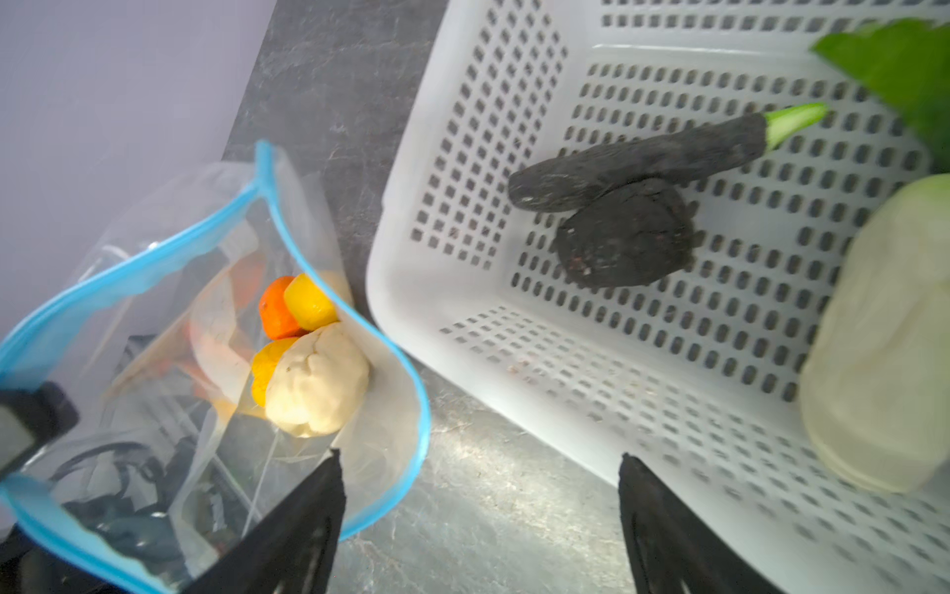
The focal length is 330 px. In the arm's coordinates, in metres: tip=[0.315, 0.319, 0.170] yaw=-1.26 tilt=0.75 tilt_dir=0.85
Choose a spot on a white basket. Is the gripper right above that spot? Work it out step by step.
White basket: pixel (658, 372)
Spot straight below the gripper: (532, 429)
Offset right in the picture ≈ 0.054 m
Offset up in the picture ≈ 0.016 m
Picture right, in the arm's axes = (cos(yaw), sin(yaw)) = (cos(-1.26), sin(-1.26)) = (0.306, -0.952)
Picture up, in the arm's axes = (-sin(yaw), cos(yaw)) = (0.952, 0.306)
Move = offset right × picture right + offset up × picture up = 0.054 × (0.306, -0.952) + 0.016 × (0.952, 0.306) = (0.032, -0.047) m
New position = tip + move = (0.315, 0.319) + (0.032, -0.047) = (0.347, 0.272) m
Distance to move = √(0.032² + (-0.047)²) = 0.057 m
Lined up (within 0.02 m)? 0.057 ≥ 0.02, so no
